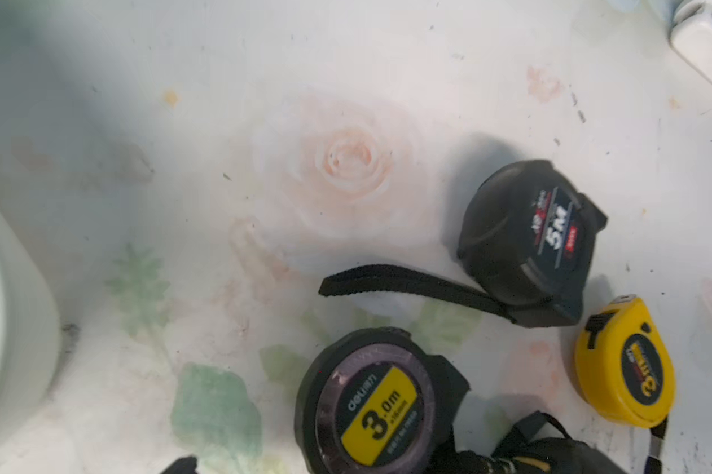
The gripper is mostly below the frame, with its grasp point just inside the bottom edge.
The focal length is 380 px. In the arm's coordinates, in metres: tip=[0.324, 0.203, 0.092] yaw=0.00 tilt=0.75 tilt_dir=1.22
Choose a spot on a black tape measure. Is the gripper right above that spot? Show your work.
Black tape measure: pixel (381, 393)
Going straight down, the gripper lands at: (339, 429)
Offset right in the picture ~ 0.016 m
Offset up in the picture ~ 0.012 m
Picture right, in the arm's axes = (cos(yaw), sin(yaw)) = (cos(0.00), sin(0.00)) = (1.000, 0.000)
Picture up, in the arm's axes = (-sin(yaw), cos(yaw)) = (0.000, 1.000)
Move = offset right * picture right + offset up * picture up = 0.016 * (1.000, 0.000) + 0.012 * (0.000, 1.000) = (0.016, 0.012) m
New position = tip + move = (0.324, 0.203) + (0.016, 0.012) = (0.340, 0.215) m
Length of the move = sqrt(0.016**2 + 0.012**2) = 0.02000 m
Lined up (within 0.02 m)? 0.02000 >= 0.02, so no
